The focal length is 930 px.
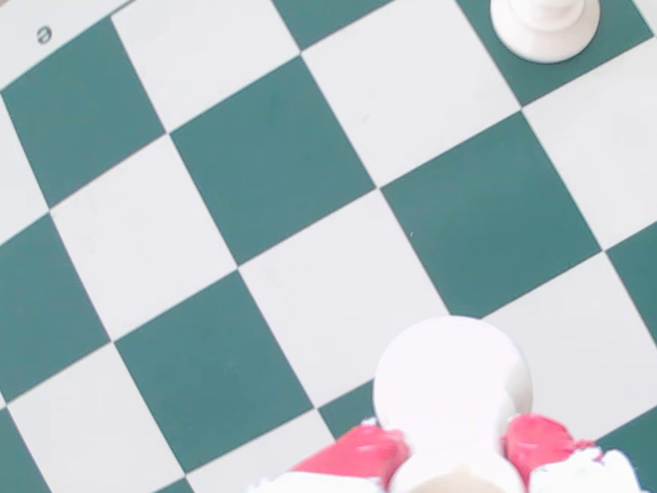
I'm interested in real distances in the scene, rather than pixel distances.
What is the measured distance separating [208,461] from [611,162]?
0.116m

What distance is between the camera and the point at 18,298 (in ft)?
0.728

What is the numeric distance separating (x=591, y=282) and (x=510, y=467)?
112 millimetres

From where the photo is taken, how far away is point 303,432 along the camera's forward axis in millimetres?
209

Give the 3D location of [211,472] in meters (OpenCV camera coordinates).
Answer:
(-0.028, 0.053, 0.212)

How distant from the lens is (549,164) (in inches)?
7.95

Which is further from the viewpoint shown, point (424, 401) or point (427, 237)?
point (427, 237)

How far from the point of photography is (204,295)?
214mm

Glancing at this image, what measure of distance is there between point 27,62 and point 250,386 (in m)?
0.102

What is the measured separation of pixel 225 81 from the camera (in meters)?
0.215

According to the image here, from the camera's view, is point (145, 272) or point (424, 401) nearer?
point (424, 401)

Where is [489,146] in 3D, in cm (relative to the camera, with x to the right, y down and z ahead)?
(3.6, -2.3, 20.4)

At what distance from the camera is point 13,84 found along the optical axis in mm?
225

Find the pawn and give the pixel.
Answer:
(451, 452)

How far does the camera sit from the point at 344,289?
208 millimetres

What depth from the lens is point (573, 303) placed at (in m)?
0.200

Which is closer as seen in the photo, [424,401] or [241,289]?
[424,401]

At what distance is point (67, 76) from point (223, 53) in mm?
42
